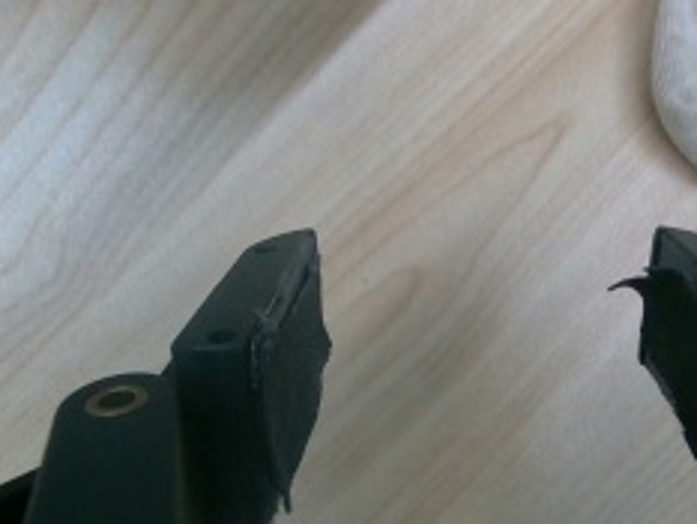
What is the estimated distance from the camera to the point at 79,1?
0.15 metres

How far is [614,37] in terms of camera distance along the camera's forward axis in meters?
0.14

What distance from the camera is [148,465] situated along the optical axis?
0.07 metres

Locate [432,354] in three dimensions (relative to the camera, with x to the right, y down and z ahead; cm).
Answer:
(2.0, 2.1, 14.9)

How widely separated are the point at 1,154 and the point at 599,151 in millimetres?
134

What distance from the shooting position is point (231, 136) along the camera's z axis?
151mm

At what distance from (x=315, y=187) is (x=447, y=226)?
31mm

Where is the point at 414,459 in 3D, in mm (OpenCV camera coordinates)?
(16, 46, 149)

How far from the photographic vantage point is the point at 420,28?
148mm

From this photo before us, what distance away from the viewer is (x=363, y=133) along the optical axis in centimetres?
14.9

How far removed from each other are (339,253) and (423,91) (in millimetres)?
41

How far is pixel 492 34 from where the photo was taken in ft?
0.48

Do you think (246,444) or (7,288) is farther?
(7,288)

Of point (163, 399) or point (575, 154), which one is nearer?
point (163, 399)

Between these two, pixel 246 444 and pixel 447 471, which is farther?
pixel 447 471

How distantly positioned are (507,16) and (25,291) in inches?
4.91

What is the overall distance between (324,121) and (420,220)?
0.03 metres

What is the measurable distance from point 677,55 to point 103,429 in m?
0.14

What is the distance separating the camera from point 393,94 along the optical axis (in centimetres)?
14.9

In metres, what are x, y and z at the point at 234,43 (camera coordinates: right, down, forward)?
(-0.024, -0.048, 0.151)

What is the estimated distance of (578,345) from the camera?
146 millimetres
